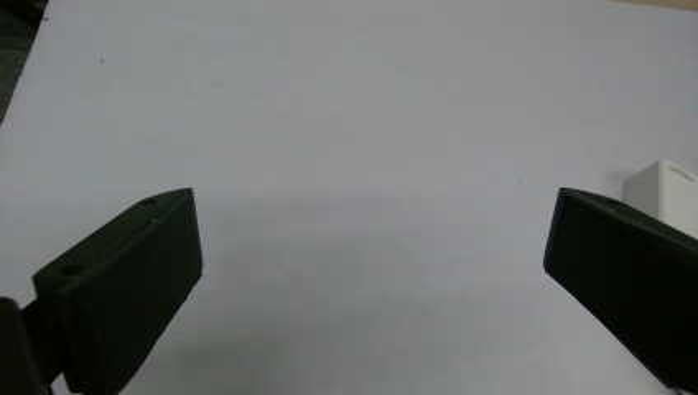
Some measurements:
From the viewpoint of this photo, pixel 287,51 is 0.221 m away.
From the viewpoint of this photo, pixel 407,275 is 0.157 m away.
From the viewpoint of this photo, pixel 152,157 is 0.159 m away.
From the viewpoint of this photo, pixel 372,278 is 0.152 m away.
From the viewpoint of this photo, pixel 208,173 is 0.161 m away.
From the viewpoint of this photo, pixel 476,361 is 0.143 m away.
